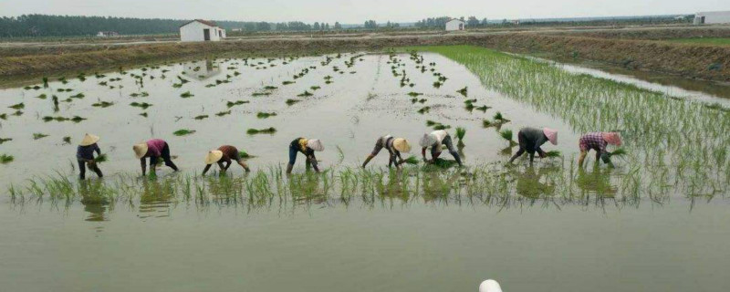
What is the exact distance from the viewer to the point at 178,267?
14.3ft

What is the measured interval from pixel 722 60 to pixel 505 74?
703cm

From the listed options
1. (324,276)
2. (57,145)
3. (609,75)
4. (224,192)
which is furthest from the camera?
(609,75)

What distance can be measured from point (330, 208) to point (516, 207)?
7.28 feet

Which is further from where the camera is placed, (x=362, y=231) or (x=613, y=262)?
(x=362, y=231)

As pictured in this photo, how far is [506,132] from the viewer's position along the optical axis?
826 cm

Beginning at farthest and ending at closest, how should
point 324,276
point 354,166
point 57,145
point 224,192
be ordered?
point 57,145 → point 354,166 → point 224,192 → point 324,276

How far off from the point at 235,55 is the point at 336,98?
66.1 feet

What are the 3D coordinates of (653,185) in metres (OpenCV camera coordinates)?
(3.68, 0.51, 6.00)

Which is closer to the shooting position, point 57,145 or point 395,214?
point 395,214

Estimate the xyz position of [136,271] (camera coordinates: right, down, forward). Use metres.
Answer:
(-2.10, 1.15, 4.33)

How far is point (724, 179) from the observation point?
6121 mm

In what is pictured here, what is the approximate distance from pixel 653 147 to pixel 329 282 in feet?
20.1

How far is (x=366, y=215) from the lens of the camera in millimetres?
5492

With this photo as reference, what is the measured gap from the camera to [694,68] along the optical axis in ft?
53.8

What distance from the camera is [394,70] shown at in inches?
786

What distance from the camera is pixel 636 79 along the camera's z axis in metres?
16.0

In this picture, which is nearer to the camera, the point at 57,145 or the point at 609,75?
the point at 57,145

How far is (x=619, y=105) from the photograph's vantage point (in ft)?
35.4

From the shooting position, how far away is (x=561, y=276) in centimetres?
407

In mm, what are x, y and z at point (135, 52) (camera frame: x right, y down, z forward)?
(-14275, -5818, 29281)

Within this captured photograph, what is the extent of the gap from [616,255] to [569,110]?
6821mm

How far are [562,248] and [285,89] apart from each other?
12.7m
